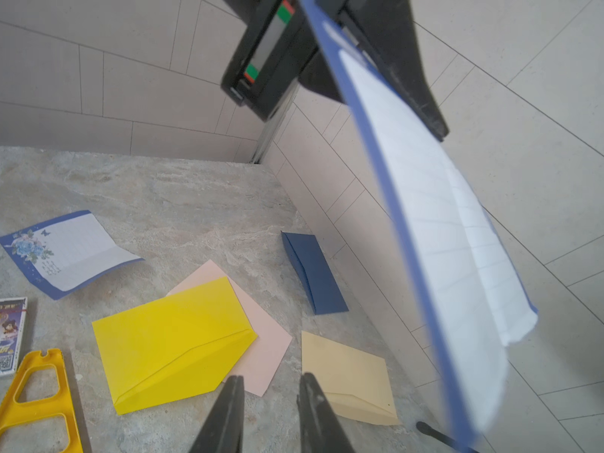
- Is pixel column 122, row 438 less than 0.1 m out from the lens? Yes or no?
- No.
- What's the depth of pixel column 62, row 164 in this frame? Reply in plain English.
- It's 0.44 m away.
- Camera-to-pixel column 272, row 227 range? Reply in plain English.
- About 0.67 m from the camera.
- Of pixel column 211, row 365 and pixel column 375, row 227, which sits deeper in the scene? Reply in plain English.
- Looks like pixel column 375, row 227.
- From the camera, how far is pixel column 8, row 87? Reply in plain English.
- 0.40 m.
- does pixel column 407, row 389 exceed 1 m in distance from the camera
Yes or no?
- No.
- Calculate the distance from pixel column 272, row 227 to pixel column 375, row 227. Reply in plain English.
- I'd say 0.25 m.
